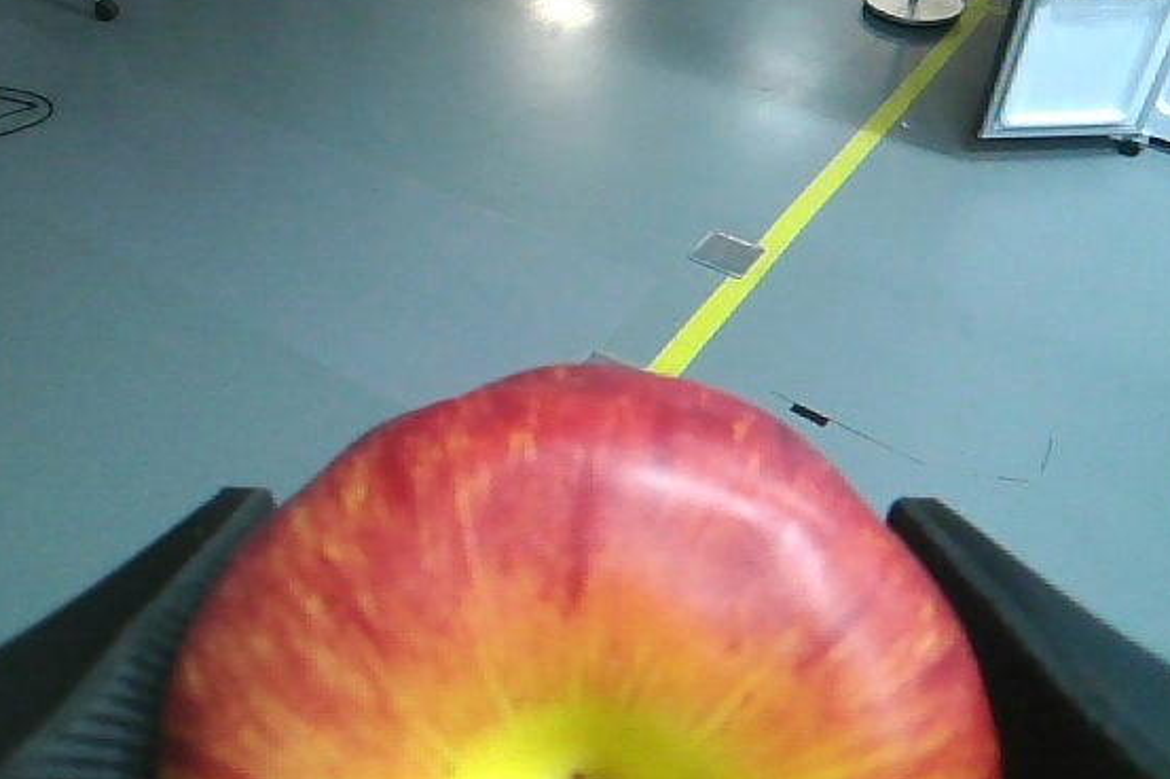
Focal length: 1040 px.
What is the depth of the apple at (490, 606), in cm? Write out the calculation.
Physical span: about 6.6 cm
Opposite edges: (202, 606), (946, 606)
Span in pixels = 946 - 202 = 744 px
Depth = focal length * physical span / span in pixels = 1040 * 6.6 / 744 = 9.2 cm
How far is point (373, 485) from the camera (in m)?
0.093
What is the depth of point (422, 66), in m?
2.658
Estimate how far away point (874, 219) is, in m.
2.182
